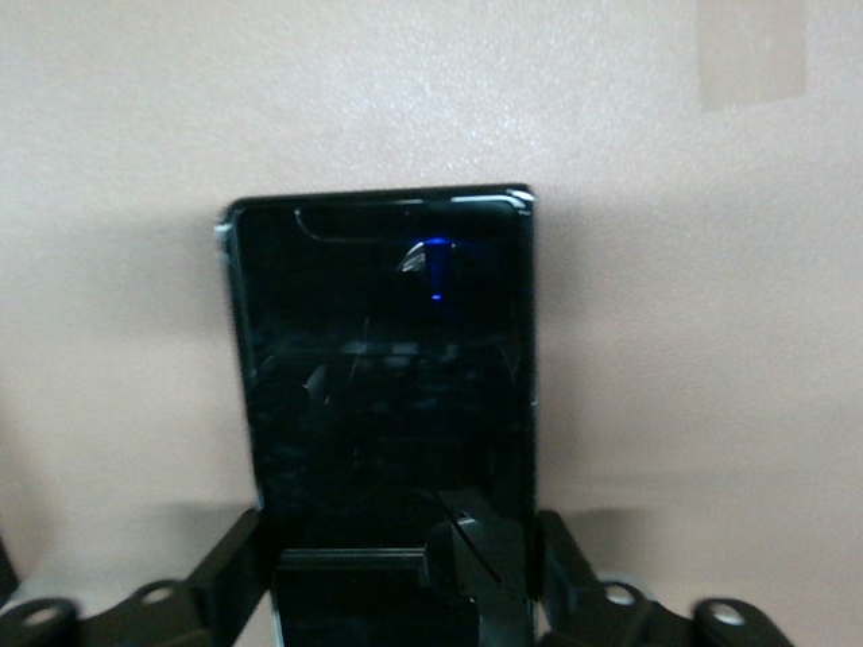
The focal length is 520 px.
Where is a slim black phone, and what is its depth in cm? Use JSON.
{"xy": [382, 302], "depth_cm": 11.7}
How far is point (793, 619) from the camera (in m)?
0.15
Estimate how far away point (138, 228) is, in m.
0.13
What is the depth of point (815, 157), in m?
0.12
